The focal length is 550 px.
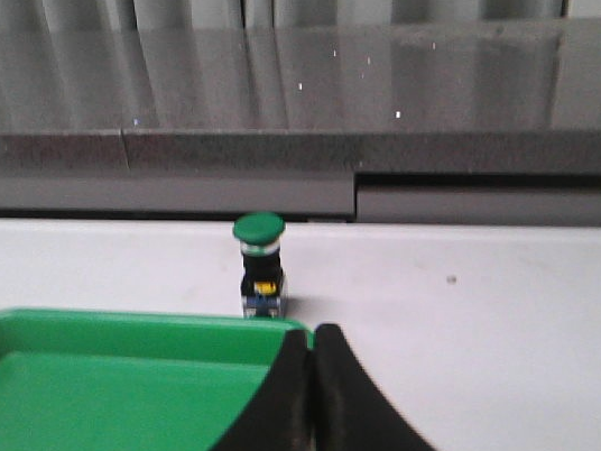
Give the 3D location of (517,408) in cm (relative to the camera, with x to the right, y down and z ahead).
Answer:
(13.2, 11.2, 34.0)

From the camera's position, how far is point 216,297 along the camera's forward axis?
0.460 m

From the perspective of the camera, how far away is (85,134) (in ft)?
1.771

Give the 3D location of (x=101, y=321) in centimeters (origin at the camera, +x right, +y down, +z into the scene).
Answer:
(-14.1, 6.8, 39.7)

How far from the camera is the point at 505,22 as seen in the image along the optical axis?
96.6 centimetres

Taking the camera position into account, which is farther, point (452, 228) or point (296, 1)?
point (296, 1)

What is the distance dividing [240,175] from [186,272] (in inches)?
4.43

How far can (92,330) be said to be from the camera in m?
0.399

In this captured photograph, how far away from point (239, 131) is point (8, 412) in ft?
0.962

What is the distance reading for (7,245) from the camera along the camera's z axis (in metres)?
0.560

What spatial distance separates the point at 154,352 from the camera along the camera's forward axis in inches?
15.46

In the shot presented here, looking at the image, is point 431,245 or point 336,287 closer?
point 336,287

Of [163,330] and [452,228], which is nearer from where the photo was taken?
[163,330]

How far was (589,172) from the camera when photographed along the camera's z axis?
0.489 metres

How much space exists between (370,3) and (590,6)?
1.308 feet

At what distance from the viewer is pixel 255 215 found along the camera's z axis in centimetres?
41.1

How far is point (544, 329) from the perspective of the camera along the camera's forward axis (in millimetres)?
402

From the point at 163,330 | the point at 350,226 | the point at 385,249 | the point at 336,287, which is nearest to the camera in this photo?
the point at 163,330

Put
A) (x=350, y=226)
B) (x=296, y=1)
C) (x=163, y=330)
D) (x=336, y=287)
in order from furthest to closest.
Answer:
(x=296, y=1) → (x=350, y=226) → (x=336, y=287) → (x=163, y=330)

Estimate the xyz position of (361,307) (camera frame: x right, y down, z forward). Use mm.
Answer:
(48, 65, 436)

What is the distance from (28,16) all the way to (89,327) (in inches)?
35.59

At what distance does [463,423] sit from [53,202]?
46.9 cm

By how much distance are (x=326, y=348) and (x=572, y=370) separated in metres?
0.324
